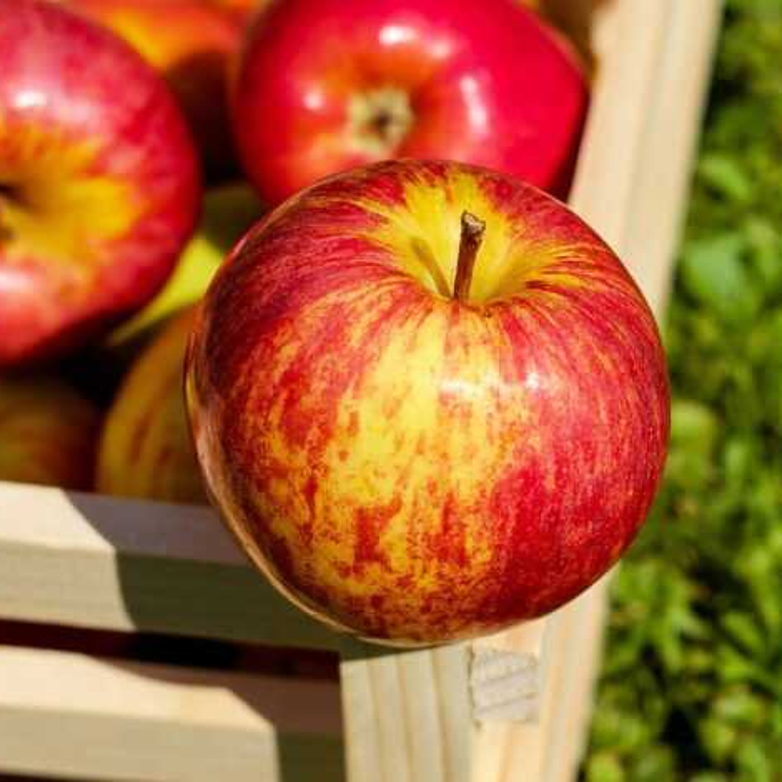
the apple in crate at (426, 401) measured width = 7.7 centimeters.
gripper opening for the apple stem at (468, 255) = 0.3 centimeters.
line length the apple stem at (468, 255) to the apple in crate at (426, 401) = 2.6 centimeters.
